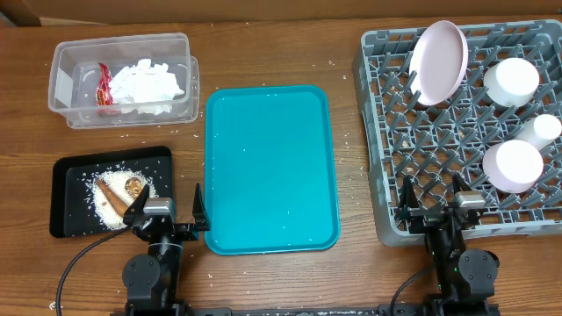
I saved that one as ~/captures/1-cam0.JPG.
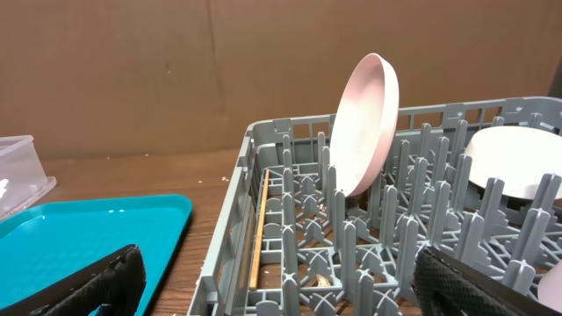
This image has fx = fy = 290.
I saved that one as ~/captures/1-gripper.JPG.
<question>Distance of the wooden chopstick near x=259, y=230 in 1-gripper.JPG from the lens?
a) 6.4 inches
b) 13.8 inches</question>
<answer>b)</answer>
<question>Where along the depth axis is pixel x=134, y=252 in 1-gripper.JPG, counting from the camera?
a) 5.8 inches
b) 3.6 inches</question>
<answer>b)</answer>
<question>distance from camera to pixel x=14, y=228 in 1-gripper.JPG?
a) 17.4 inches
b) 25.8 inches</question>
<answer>a)</answer>
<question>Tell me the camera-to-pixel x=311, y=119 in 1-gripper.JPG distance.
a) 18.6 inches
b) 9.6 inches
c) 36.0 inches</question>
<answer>a)</answer>
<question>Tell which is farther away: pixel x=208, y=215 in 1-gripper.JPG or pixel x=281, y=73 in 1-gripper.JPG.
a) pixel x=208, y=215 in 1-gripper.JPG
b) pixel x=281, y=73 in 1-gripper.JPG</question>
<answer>b)</answer>
